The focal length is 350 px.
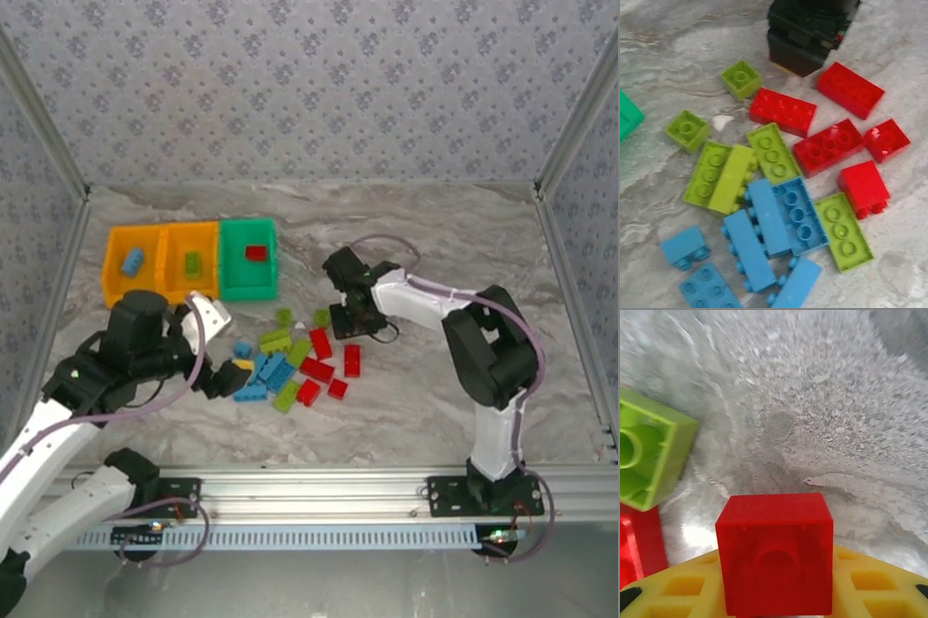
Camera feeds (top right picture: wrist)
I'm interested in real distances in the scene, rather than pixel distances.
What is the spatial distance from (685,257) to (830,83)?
0.22 meters

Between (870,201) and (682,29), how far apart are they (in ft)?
0.99

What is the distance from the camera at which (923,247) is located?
31.2cm

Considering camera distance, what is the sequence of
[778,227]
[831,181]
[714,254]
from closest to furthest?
1. [778,227]
2. [714,254]
3. [831,181]

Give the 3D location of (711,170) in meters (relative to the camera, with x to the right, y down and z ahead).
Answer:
(-0.060, 0.015, 0.336)

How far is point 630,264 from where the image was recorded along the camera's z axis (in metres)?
0.31

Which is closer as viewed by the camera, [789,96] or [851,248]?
[851,248]

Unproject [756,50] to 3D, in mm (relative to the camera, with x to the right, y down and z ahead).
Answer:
(-22, -124, 407)

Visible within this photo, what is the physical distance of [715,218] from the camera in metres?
0.33

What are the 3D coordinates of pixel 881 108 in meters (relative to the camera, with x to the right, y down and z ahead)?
(0.116, -0.049, 0.371)

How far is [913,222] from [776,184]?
13.1 cm

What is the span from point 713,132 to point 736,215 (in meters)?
0.10

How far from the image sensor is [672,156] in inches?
13.87

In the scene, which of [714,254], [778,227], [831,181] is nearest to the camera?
[778,227]

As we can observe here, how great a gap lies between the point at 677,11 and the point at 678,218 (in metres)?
0.27

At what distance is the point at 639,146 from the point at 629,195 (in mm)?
52

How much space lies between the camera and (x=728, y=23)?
1.396 ft

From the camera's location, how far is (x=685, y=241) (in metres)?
0.29

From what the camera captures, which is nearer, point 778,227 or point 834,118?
point 778,227

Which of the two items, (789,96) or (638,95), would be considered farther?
(638,95)

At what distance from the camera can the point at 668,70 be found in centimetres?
39.7

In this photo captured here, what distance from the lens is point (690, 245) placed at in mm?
286

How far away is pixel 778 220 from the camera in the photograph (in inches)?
11.52
